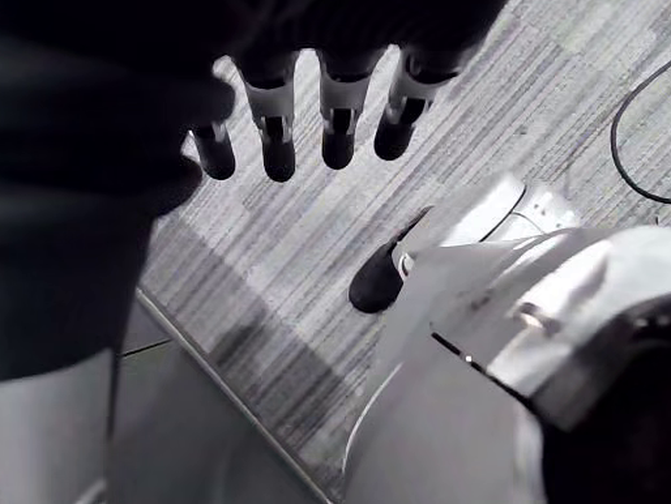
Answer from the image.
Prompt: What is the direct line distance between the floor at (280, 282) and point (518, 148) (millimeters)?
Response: 412

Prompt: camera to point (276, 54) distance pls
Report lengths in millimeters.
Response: 86

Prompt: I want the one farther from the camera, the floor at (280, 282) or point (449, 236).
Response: floor at (280, 282)

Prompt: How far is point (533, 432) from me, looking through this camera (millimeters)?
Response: 77

